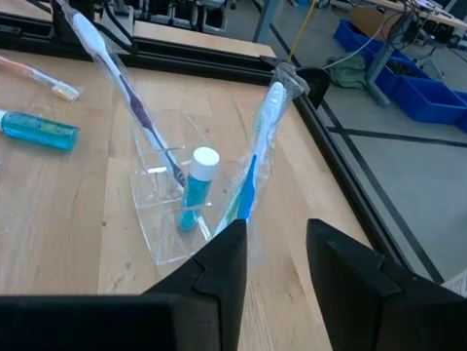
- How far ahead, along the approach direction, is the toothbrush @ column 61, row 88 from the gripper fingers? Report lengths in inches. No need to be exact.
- ~13 in
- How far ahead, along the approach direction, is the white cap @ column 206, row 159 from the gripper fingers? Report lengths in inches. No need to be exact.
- ~6 in
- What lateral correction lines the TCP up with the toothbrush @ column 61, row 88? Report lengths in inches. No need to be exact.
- 10 in to the left
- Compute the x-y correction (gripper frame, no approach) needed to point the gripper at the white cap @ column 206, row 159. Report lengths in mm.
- 43 mm to the left; 22 mm down
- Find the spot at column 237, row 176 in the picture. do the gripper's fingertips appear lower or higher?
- lower
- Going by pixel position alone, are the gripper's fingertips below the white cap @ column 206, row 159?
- yes
